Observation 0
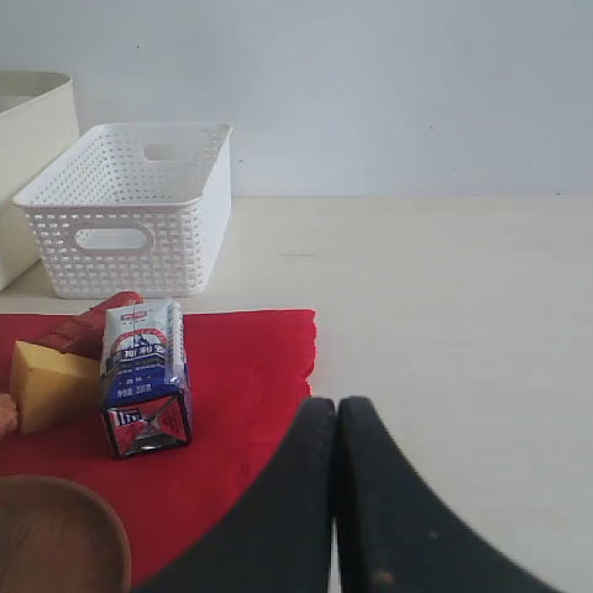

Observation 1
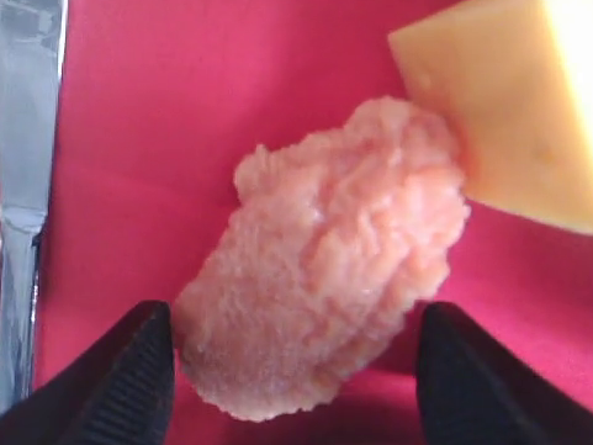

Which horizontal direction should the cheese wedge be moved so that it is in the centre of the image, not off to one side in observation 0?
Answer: right
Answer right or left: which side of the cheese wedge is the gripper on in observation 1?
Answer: left
